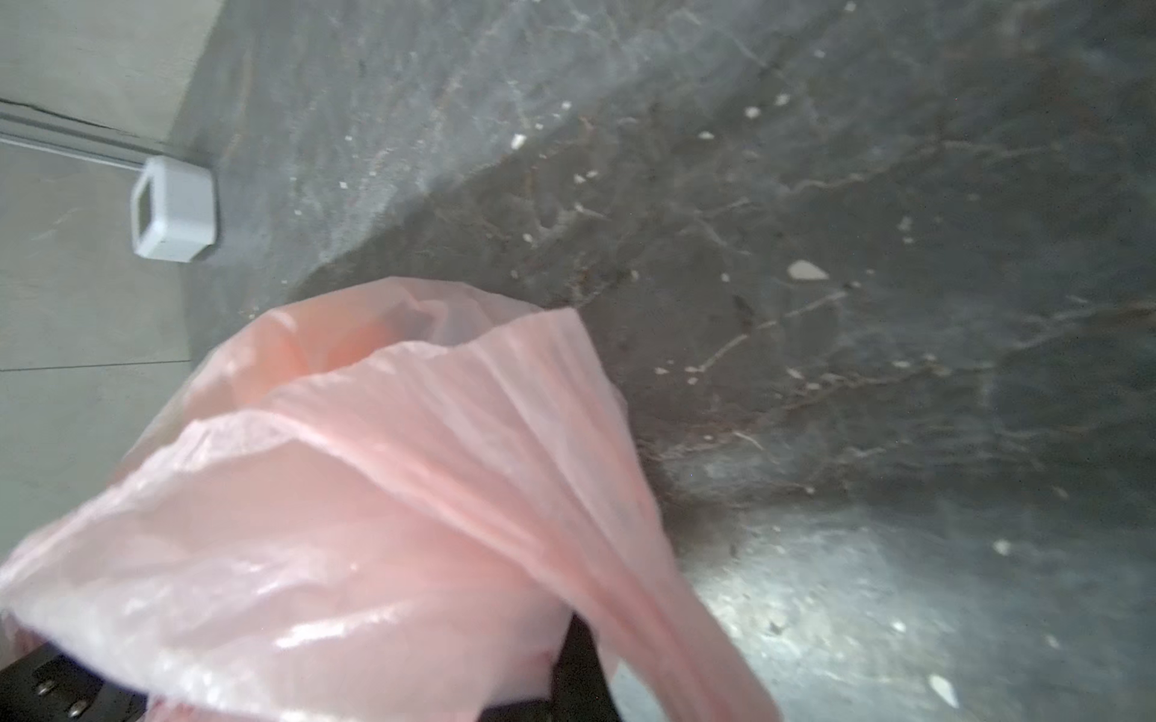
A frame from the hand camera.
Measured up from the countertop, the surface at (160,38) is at 2.3 centimeters.
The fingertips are 6.5 centimeters off the countertop.
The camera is 13.6 centimeters above the countertop.
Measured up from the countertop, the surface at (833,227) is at 0.0 centimeters.
